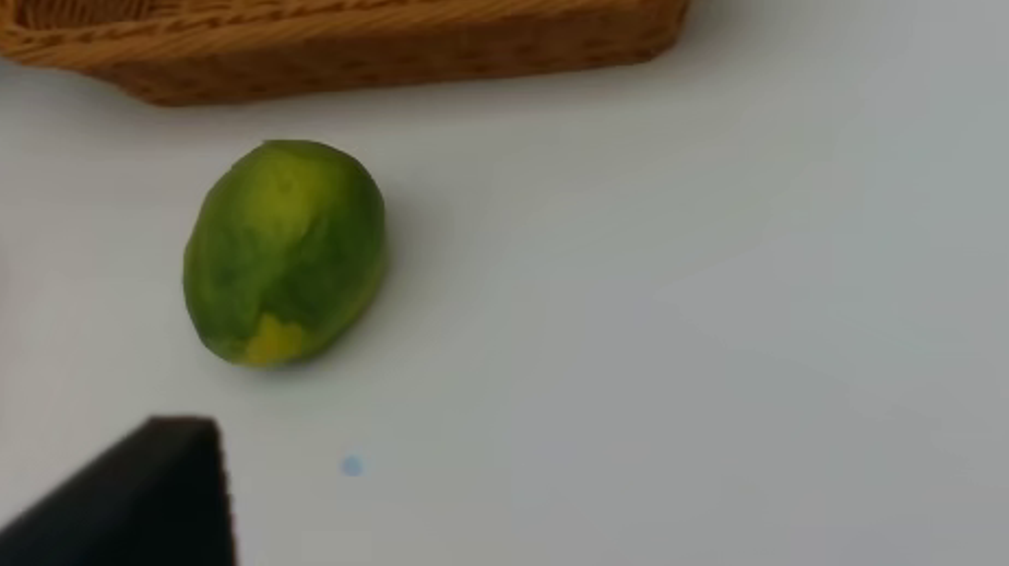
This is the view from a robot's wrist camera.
The green fruit at column 285, row 252 wider than 10 cm?
1) Yes
2) No
2) No
Which side of the image should the green fruit at column 285, row 252 move toward to become horizontally centred?
1) left
2) right
2) right
